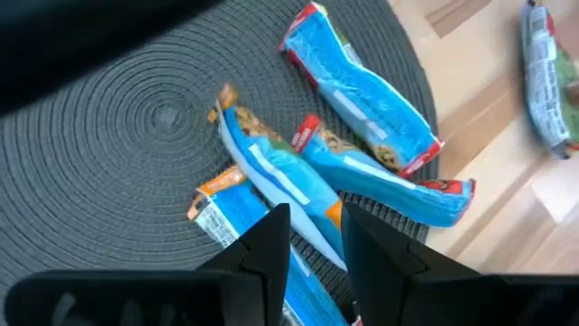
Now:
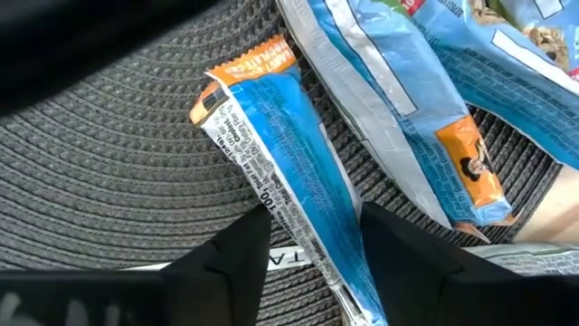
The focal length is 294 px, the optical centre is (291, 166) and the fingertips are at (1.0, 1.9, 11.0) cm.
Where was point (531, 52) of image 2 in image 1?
[367, 165]
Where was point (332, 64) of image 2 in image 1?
[261, 180]
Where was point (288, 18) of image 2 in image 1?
[234, 158]
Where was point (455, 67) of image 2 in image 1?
[332, 174]
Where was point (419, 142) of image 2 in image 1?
[317, 219]
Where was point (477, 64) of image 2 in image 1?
[342, 172]
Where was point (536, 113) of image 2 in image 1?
[385, 194]
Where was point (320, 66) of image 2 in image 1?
[255, 182]
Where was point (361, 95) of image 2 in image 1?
[279, 196]
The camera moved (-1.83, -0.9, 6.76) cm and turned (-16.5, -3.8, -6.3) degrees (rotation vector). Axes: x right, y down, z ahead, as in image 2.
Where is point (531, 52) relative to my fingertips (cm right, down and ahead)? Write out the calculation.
Same point in image 1: (367, 165)
Lens distortion: small
Without the rotation = (367, 165) rotated by (16.5, 3.8, 6.3) degrees = (396, 87)
Disparity in x = 396 - 531 = -135 px
Pixels from centre = 396 - 291 = 105 px
Depth = (focal length * move right - pixels from centre * move ahead) / disparity = (294 * (-1.83) - 105 * 6.76) / (-135) = (-538.02 - 709.8) / (-135) = -1247.82 / (-135) = 9.2 cm
Right of the camera = (x - centre x) * depth / focal length = (531 - 291) * 9.2 / 294 = 7.5 cm
Down from the camera = (y - centre y) * depth / focal length = (52 - 166) * 9.2 / 294 = -3.6 cm
Offset = (right, down, depth) - fingertips = (7.5, -3.6, 9.2) - (1.0, 1.9, 11.0) = (6.5, -5.5, -1.8) cm
Between the fingers? no
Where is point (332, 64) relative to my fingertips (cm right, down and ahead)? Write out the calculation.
Same point in image 1: (261, 180)
Lens distortion: small
Without the rotation = (261, 180) rotated by (16.5, 3.8, 6.3) degrees = (283, 92)
Disparity in x = 283 - 332 = -49 px
Pixels from centre = 283 - 291 = -8 px
Depth = (focal length * move right - pixels from centre * move ahead) / disparity = (294 * (-1.83) - (-8) * 6.76) / (-49) = (-538.02 - (-54.08)) / (-49) = -483.94 / (-49) = 9.9 cm
Right of the camera = (x - centre x) * depth / focal length = (332 - 291) * 9.9 / 294 = 1.4 cm
Down from the camera = (y - centre y) * depth / focal length = (64 - 166) * 9.9 / 294 = -3.4 cm
Offset = (right, down, depth) - fingertips = (1.4, -3.4, 9.9) - (1.0, 1.9, 11.0) = (0.4, -5.3, -1.1) cm
Between the fingers? no
